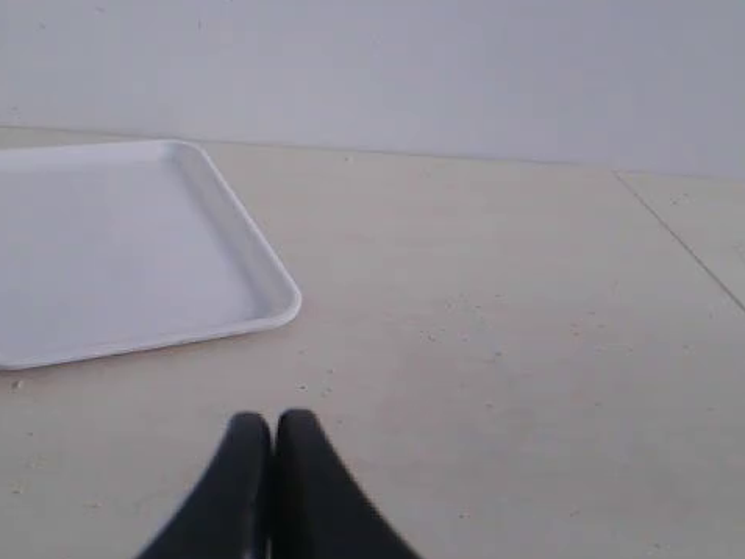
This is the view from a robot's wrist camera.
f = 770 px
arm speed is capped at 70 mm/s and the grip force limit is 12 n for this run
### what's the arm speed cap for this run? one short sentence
the arm speed is capped at 70 mm/s.

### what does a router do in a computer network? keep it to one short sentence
it passes data between different networks.

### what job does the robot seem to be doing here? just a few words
unclear, maybe tray handling

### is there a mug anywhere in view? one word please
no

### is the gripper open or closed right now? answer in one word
closed

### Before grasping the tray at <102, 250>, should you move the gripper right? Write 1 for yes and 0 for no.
0

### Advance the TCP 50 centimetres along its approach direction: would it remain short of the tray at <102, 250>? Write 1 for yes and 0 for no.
0

